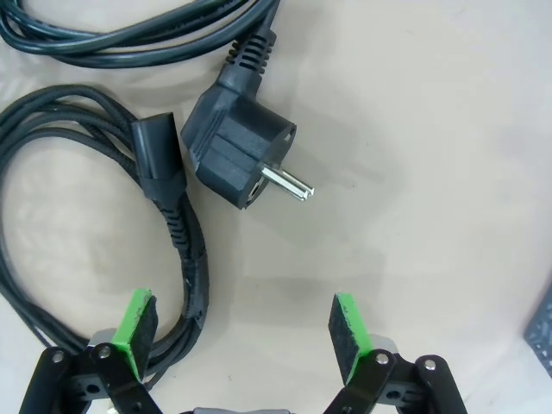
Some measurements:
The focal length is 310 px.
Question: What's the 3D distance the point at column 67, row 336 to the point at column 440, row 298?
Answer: 23.9 cm.

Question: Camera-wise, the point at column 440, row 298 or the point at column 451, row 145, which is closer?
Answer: The point at column 451, row 145.

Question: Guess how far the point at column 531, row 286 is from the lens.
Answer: 17.7 cm.

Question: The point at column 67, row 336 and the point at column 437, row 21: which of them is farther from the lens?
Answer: The point at column 67, row 336.

